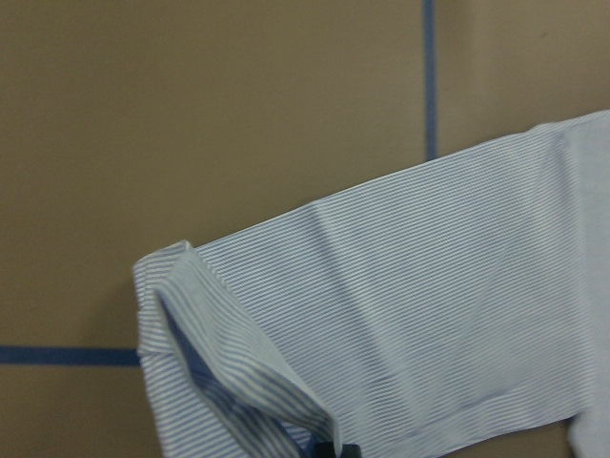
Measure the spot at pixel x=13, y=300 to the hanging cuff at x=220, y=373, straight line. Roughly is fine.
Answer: approximately 14 cm
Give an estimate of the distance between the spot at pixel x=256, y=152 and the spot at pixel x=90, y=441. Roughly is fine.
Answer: approximately 19 cm
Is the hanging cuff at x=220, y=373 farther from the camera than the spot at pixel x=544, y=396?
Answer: nope
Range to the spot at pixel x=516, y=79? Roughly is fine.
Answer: approximately 36 cm
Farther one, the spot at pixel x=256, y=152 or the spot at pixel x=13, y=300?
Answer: the spot at pixel x=256, y=152
